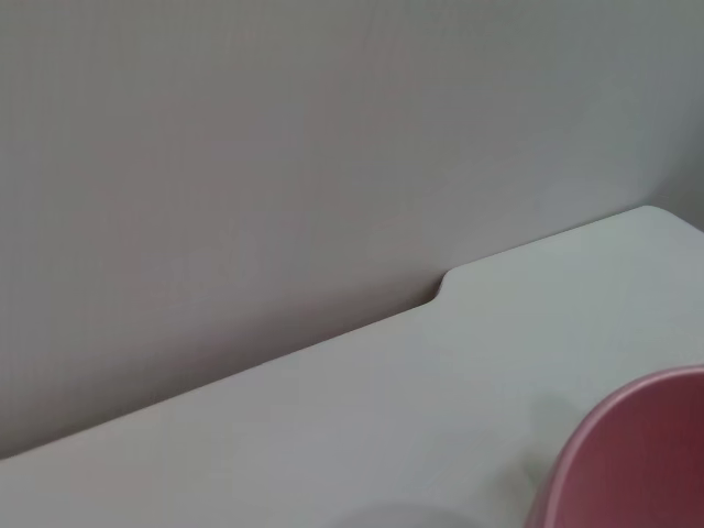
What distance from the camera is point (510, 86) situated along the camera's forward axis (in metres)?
0.45

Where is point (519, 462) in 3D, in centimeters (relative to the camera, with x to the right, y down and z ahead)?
(10.1, 11.3, 38.9)

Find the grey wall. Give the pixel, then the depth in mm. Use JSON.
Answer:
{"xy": [274, 144], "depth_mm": 337}

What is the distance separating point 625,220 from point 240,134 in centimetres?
53.2

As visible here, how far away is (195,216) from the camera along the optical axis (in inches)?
13.04

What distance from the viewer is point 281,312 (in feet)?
1.41

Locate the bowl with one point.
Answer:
(633, 457)

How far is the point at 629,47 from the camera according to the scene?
51.9 cm

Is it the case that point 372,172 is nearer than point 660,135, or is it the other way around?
point 372,172

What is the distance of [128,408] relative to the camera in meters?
0.39

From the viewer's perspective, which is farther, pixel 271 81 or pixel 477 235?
pixel 477 235

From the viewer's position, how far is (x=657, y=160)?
0.71 meters

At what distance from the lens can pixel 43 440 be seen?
35.4 centimetres

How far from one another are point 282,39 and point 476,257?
12.40 inches

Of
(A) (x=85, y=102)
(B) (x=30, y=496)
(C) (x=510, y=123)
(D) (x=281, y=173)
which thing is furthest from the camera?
(C) (x=510, y=123)

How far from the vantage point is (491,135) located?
46.6 centimetres

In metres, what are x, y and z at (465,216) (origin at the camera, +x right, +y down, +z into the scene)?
(0.092, -0.039, 0.512)

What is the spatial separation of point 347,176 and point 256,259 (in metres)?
0.07

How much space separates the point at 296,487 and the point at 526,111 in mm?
303
